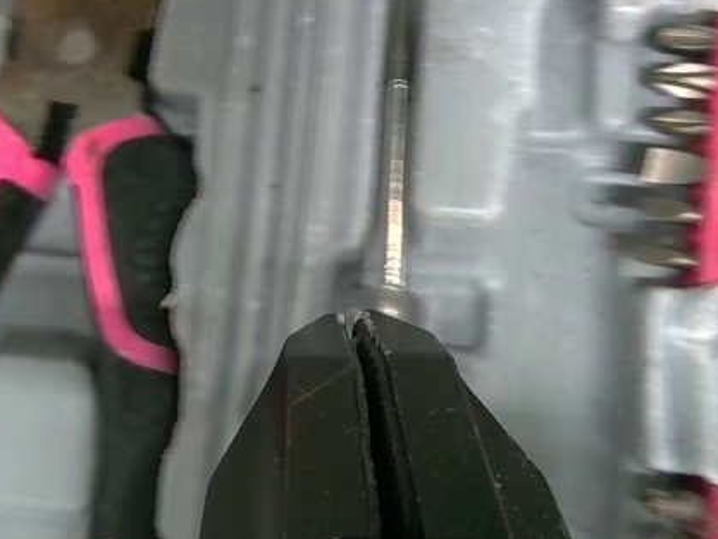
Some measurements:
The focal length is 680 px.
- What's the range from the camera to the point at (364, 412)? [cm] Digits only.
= 7.1
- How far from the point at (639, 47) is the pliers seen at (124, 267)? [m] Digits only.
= 0.095
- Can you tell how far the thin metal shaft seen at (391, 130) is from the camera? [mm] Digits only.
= 115
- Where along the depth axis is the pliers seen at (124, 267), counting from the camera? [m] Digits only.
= 0.104
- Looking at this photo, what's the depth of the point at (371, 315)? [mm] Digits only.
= 99
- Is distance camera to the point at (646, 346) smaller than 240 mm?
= Yes.
